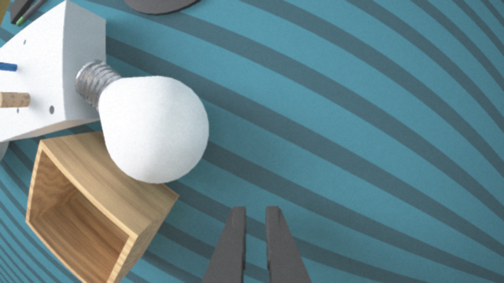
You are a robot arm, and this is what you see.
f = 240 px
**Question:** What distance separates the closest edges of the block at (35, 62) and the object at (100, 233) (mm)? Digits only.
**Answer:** 8

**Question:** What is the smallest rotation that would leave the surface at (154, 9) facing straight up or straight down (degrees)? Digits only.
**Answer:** 1

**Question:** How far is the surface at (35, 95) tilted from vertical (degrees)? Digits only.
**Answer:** 90

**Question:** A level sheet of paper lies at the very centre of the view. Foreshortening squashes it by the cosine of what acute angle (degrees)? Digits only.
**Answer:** 8

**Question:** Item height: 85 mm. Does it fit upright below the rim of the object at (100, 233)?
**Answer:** no

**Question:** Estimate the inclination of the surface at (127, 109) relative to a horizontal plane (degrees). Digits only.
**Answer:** 22

